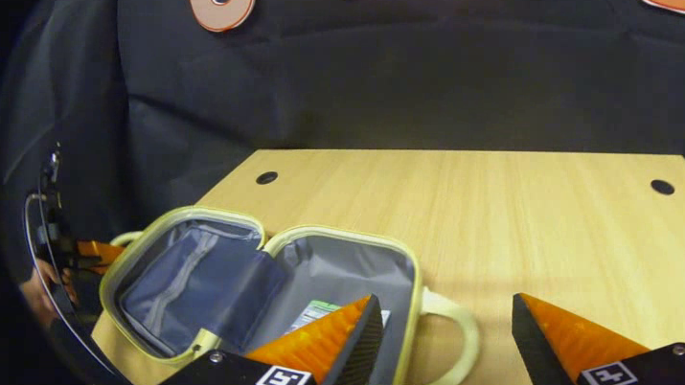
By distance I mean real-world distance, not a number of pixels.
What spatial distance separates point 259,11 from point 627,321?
0.830 m

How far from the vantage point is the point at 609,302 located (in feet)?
0.795

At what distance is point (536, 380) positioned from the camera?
81 mm

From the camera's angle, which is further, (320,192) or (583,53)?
(320,192)

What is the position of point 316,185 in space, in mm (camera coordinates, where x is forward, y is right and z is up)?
(631, -54, 16)

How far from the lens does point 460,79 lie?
47.5 cm

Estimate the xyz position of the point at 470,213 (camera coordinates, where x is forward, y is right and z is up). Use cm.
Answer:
(45.1, 19.9, -3.9)

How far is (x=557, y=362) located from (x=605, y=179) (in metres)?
0.529

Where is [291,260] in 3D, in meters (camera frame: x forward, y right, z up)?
(0.417, -0.075, -0.106)

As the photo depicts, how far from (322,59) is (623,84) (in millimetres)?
570

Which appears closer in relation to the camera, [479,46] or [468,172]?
[479,46]

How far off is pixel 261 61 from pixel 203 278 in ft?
1.602

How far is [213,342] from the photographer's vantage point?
290 mm

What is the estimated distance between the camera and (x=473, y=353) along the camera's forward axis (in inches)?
10.39

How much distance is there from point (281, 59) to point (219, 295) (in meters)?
0.502

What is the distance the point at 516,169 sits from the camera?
0.505 m

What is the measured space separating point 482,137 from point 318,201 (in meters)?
0.349

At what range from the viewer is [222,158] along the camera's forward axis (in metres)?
0.885

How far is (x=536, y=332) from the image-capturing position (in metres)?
0.094

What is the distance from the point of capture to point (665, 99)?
11.68 inches

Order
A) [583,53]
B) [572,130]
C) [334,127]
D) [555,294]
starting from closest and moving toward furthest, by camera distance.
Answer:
[555,294] < [583,53] < [572,130] < [334,127]

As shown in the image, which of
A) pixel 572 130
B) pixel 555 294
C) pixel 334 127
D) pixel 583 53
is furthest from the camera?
pixel 334 127

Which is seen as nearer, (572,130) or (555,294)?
(555,294)
